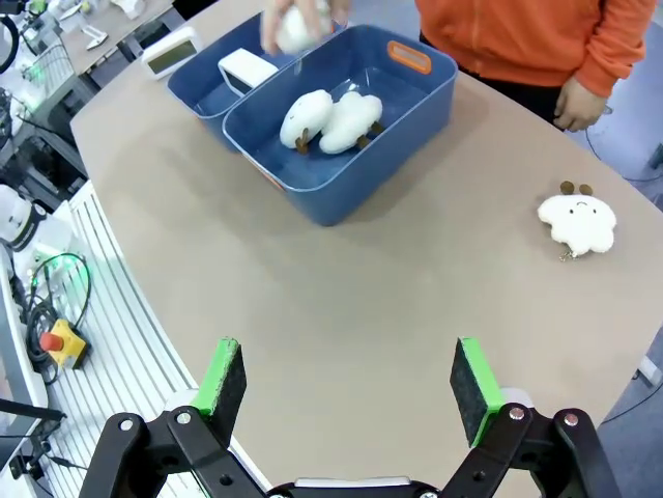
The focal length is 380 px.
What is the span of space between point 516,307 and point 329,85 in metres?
0.42

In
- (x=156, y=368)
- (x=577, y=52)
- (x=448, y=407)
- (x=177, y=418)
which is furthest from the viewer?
(x=156, y=368)

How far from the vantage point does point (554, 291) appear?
14.96 inches

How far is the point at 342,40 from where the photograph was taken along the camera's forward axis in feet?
1.67

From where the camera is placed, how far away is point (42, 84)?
1456 millimetres

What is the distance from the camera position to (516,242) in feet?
1.36

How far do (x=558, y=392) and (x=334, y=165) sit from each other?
40.1 cm

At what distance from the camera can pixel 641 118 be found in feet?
4.56

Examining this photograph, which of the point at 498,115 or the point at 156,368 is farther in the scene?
the point at 156,368

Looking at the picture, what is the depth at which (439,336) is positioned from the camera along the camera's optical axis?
0.39 meters

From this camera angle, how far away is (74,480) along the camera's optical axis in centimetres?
55.5

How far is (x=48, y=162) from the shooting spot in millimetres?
1930

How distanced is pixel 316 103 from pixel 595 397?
1.600ft

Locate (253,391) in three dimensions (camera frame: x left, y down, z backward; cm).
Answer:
(9.2, 15.7, -41.3)

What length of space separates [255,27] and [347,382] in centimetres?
61.4

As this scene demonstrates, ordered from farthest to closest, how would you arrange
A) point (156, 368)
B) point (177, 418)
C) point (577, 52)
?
point (156, 368) → point (577, 52) → point (177, 418)

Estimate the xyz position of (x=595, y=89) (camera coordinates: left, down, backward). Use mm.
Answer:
(-436, -275, -472)

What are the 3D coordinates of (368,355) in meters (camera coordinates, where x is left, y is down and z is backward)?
(-0.040, 0.109, -0.402)

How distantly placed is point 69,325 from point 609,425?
5.241ft

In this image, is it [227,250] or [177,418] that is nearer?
[177,418]

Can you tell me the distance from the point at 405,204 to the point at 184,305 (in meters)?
0.32

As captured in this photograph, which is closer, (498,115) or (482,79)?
(498,115)

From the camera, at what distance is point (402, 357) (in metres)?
0.39
